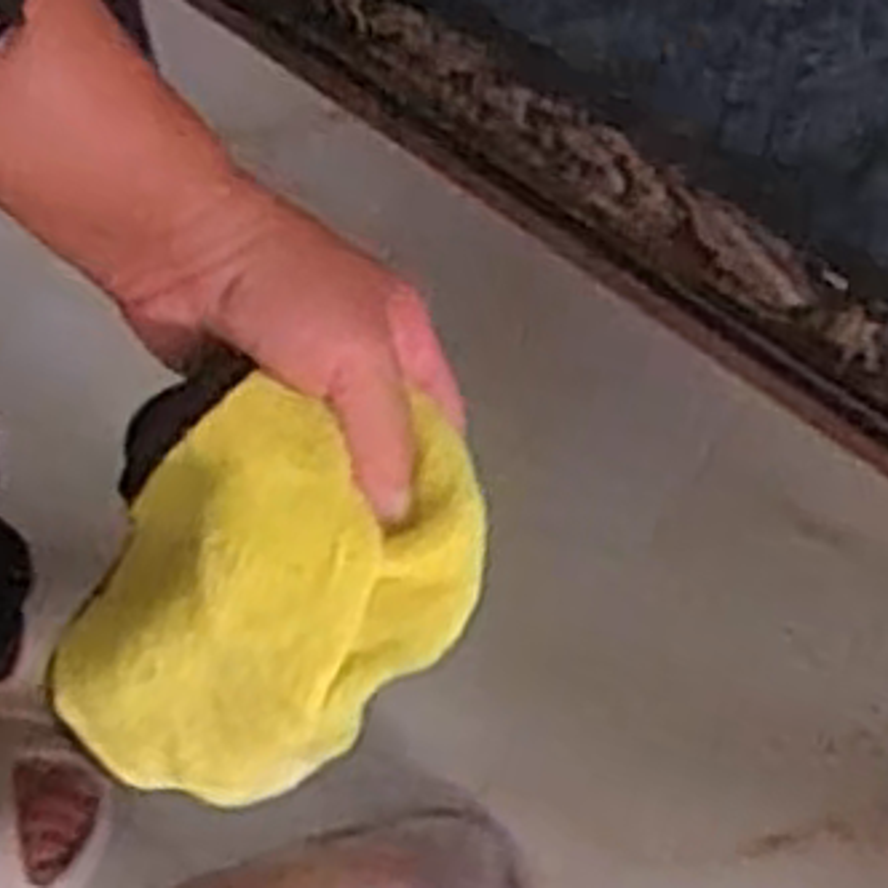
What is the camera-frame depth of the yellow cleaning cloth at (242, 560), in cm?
50.3
